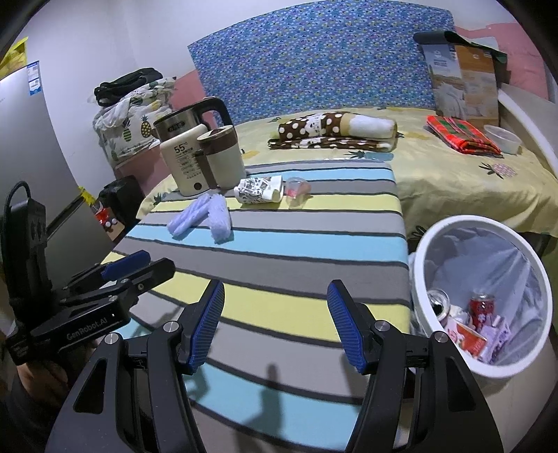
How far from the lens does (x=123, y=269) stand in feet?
0.594

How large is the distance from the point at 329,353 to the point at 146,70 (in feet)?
5.325

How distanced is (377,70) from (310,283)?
1445 millimetres

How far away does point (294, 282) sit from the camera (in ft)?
0.795

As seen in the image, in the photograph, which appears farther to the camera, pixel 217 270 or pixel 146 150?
pixel 146 150

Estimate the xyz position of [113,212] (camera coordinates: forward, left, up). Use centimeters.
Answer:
(106.8, 99.4, 11.5)

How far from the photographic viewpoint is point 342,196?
35.4cm

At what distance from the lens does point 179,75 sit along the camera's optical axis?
1.195m

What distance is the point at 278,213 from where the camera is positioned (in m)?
0.360

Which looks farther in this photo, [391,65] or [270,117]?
[270,117]

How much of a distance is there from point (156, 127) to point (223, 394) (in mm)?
544

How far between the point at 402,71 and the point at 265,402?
1.624 m

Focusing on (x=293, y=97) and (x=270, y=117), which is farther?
(x=270, y=117)

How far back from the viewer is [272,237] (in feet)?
1.031

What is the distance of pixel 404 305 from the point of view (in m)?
0.179

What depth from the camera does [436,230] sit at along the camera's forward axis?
22.7 centimetres

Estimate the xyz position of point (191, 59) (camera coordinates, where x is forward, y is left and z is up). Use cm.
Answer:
(119.0, 63.6, 134.3)

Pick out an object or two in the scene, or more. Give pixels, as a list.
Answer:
- clear liner (474, 264)
